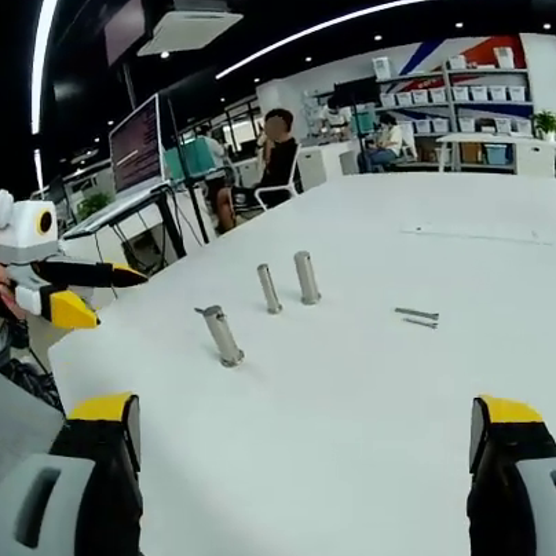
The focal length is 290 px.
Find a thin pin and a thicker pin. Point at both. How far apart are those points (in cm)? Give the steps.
Thin pin: at (269, 288), depth ≈ 34.8 cm
Thicker pin: at (308, 277), depth ≈ 34.8 cm
Offset across the image ≈ 4.9 cm
Depth offset = 34.8 - 34.8 = 0.0 cm
Total distance = √(offset across the image² + depth offset²) = √(4.9² + 0.0²) = 4.9 cm
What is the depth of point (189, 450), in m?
0.197
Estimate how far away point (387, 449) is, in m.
0.167
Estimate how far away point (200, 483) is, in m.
0.167
